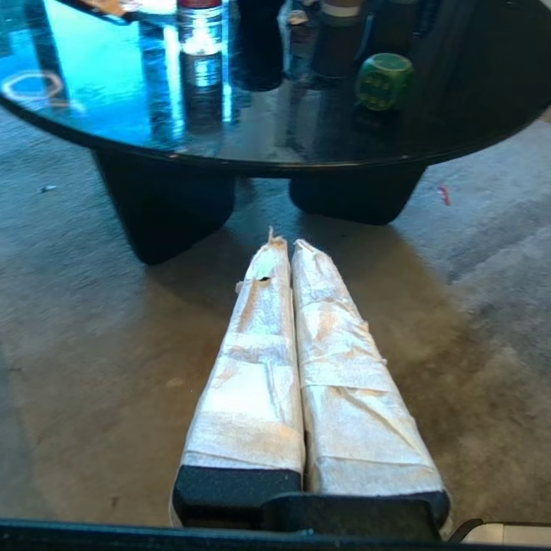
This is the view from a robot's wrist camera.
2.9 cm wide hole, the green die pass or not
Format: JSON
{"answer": false}
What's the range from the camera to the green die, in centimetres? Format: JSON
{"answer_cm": 55.6}
